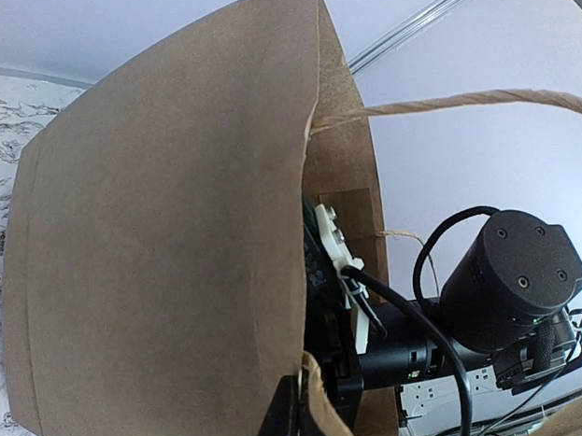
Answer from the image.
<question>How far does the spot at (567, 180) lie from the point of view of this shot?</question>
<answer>roughly 501mm</answer>
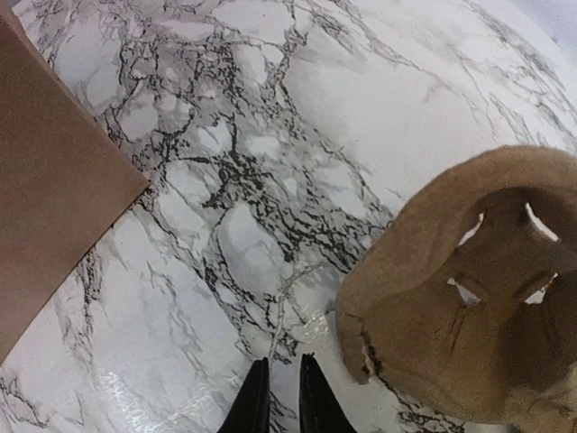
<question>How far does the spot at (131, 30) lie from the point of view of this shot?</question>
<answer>roughly 170mm</answer>
